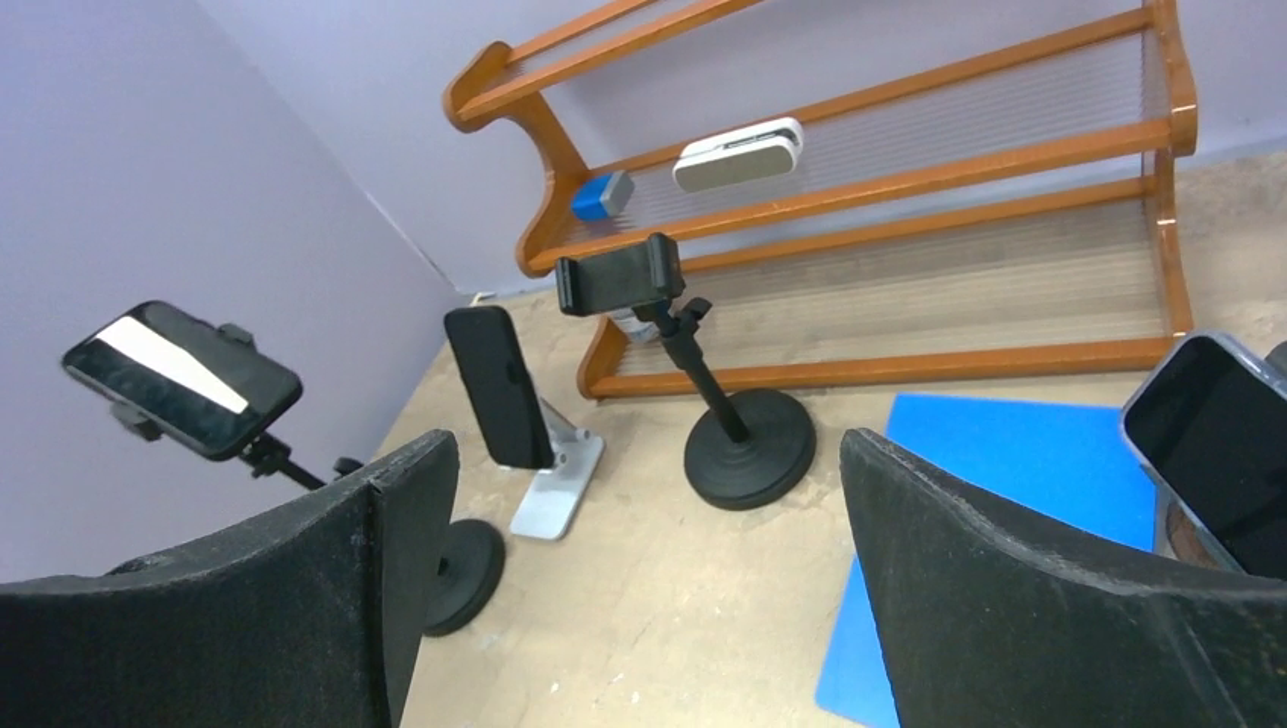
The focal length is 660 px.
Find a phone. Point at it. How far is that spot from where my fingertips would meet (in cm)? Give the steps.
Where the fingertips would meet: at (648, 442), depth ≈ 15.0 cm
Phone: at (1204, 416), depth ≈ 31.2 cm
Forward = object depth - fingertip depth = 31.2 - 15.0 = 16.2 cm
Right of the fingertips ≈ 26.4 cm
Down from the fingertips ≈ 0.4 cm
Total distance = √(forward² + right² + down²) = √(16.2² + 26.4² + 0.4²) = 31.0 cm
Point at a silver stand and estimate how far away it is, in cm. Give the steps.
Location: (547, 508)
Edge pixels: (544, 538), (572, 425)
Apparent span = √((572 - 544)² + (538 - 425)²) = 116 px
True span ≈ 10.8 cm
Depth = focal length × true span / apparent span = 660 × 10.8 / 116 = 61.4 cm
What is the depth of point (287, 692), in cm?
8.1
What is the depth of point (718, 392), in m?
0.492
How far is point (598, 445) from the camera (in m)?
0.628
